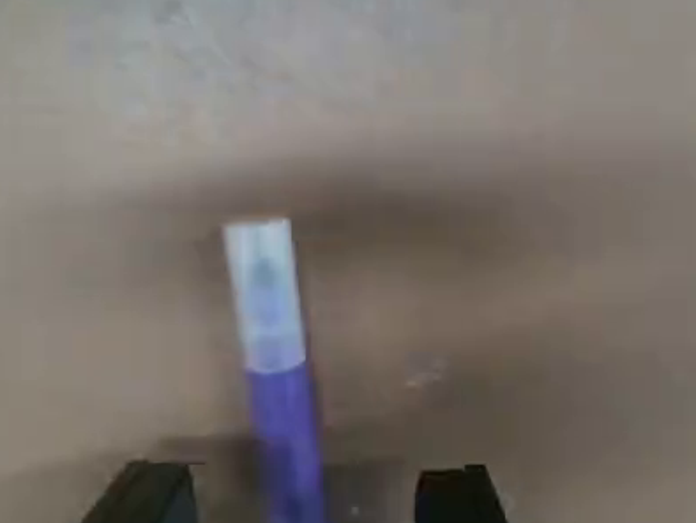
**Question:** The purple marker at pixel <290, 481> is less than 0.4 m from camera, true? Yes or no?
**Answer:** yes

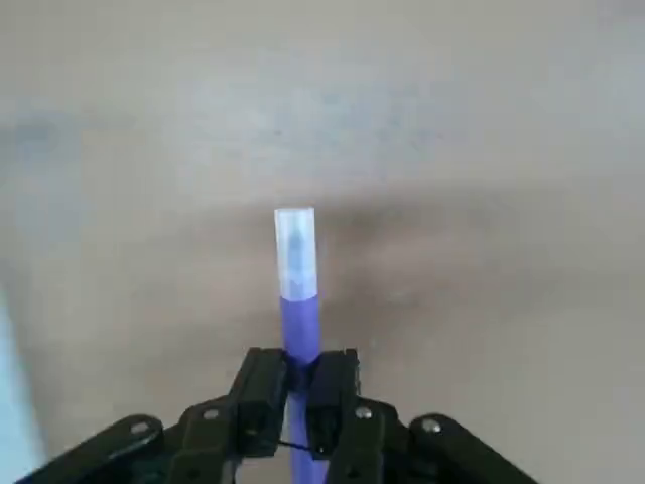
**Question:** The purple marker at pixel <298, 314> is less than 0.3 m from camera, true? Yes or no?
**Answer:** yes

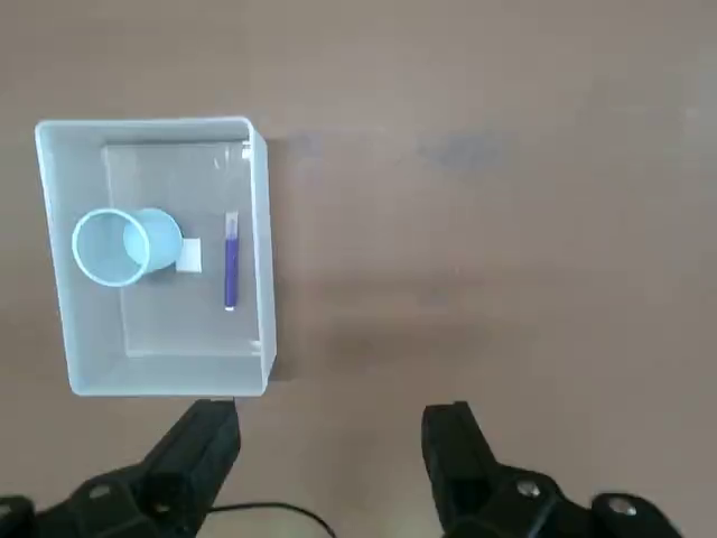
**Question:** The spot at pixel <40, 490> is less than 0.3 m from camera, true? Yes or no?
**Answer:** no

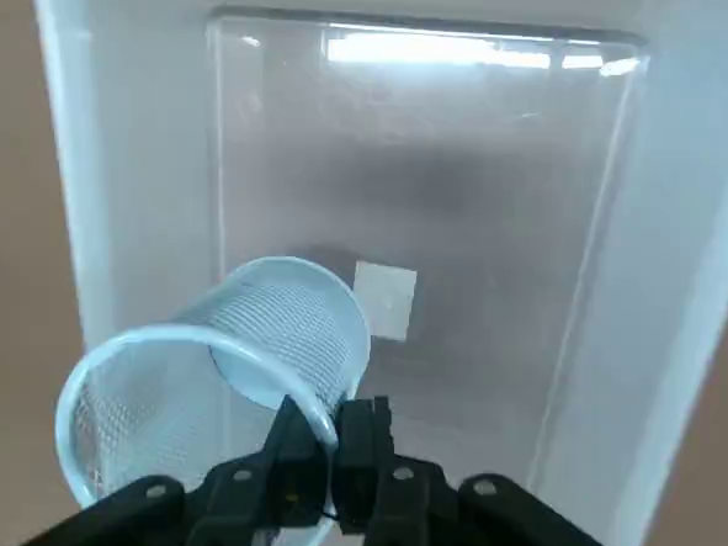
**Question:** The spot at pixel <357, 75> is less than 0.4 m from camera, true? Yes or no?
**Answer:** yes

